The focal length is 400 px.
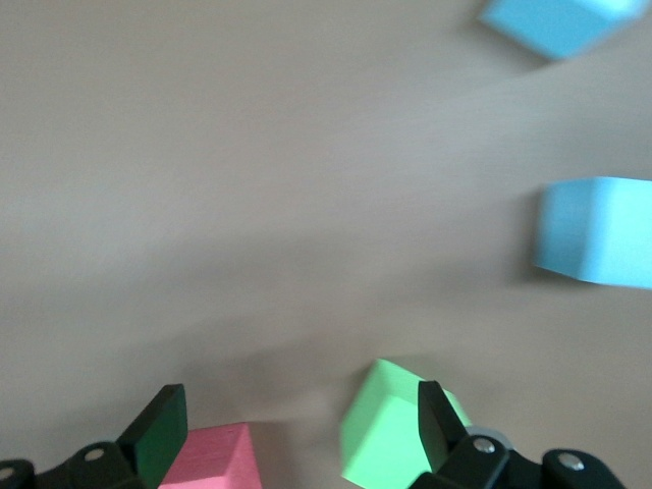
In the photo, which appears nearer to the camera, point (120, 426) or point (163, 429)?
point (163, 429)

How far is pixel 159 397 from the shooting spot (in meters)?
0.135

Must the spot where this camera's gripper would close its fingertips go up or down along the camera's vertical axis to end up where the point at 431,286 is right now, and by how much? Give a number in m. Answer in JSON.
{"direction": "up", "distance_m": 0.030}

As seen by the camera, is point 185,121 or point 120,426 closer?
point 185,121

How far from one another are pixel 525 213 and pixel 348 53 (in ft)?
0.546

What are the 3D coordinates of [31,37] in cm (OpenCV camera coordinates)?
(-20.7, -14.5, 27.2)

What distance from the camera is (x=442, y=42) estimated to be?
26.7 centimetres

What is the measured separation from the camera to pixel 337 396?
0.295 meters

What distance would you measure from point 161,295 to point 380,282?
0.161 m

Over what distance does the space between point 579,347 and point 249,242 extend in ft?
0.836

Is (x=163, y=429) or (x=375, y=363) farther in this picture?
(x=375, y=363)

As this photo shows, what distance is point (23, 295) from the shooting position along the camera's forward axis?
291 mm

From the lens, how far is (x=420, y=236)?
282mm

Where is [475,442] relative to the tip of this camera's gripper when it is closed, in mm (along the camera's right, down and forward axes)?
(50, -7, -59)

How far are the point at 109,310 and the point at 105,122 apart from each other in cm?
13.6

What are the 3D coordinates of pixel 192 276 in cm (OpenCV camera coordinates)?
(-9.9, 2.2, 28.7)

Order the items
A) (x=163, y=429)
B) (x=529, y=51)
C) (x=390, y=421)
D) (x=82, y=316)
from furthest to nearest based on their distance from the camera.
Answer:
(x=82, y=316)
(x=529, y=51)
(x=390, y=421)
(x=163, y=429)

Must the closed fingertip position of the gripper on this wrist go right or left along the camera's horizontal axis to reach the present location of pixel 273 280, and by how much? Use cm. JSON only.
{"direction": "left", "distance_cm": 2.9}

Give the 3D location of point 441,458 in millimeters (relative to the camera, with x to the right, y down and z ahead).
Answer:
(34, 63, 116)

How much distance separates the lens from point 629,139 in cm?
27.3

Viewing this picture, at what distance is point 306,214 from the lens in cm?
28.2

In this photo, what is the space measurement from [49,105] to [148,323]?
6.71 inches

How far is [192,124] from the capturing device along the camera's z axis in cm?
27.7

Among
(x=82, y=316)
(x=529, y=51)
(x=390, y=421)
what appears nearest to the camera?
(x=390, y=421)

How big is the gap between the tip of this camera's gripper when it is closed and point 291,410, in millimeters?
148

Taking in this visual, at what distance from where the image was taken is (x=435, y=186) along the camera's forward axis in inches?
10.94

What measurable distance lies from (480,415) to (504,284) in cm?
10.1
